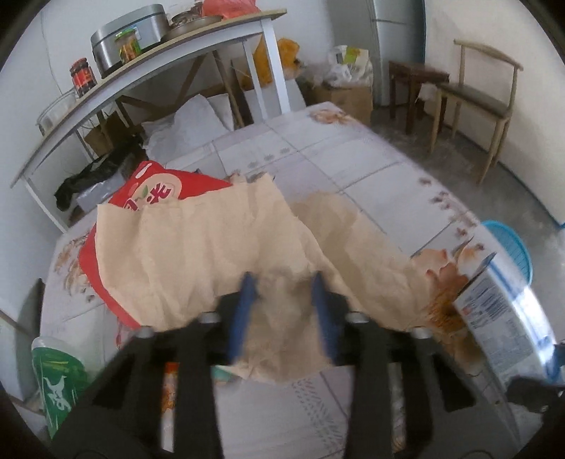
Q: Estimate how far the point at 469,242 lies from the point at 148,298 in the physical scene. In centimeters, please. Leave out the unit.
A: 26
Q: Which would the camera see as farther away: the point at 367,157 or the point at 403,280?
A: point at 367,157
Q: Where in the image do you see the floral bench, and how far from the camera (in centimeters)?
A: 371,177, 22 centimetres
